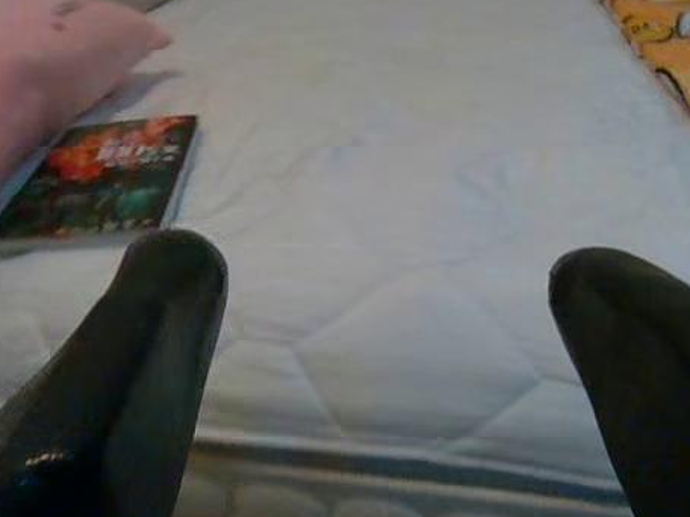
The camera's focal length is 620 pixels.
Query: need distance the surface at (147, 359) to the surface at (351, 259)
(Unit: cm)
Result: Roughly 37.1 centimetres.
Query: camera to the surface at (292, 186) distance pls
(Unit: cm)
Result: Depth: 52.2 centimetres.
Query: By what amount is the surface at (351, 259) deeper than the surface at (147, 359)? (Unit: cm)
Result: It's 37.0 centimetres deeper.
